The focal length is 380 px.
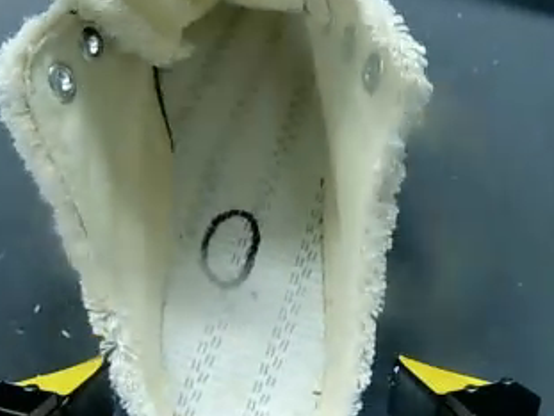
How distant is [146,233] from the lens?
0.13 meters

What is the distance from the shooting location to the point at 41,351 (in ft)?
0.44

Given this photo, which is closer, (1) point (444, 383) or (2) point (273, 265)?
(1) point (444, 383)

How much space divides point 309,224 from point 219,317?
5.2 centimetres

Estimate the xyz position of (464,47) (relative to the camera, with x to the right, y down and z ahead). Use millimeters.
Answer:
(130, -114, 223)

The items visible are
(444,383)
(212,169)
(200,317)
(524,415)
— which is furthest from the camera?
(212,169)

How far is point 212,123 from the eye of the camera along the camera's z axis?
0.17m

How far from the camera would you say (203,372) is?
0.13 meters

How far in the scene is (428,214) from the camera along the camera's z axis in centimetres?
17.4

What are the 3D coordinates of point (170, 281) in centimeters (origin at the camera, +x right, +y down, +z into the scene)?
(-4.2, 2.9, 14.2)

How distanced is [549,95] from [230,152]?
0.24m

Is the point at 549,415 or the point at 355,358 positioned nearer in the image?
the point at 355,358

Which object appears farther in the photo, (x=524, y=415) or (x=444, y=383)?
(x=444, y=383)

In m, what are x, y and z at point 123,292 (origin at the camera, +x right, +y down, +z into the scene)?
(-0.045, 0.024, 0.102)

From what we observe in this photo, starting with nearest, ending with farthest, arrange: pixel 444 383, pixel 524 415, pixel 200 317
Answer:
pixel 524 415, pixel 444 383, pixel 200 317

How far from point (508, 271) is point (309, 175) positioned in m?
0.12

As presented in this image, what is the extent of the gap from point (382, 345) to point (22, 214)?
178 mm

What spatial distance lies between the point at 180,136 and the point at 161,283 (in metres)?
0.07

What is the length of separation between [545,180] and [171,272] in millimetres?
220

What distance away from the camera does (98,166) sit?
9.6cm

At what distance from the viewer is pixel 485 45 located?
22.8cm

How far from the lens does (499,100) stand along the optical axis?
20.9 centimetres

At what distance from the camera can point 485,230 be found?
0.17m
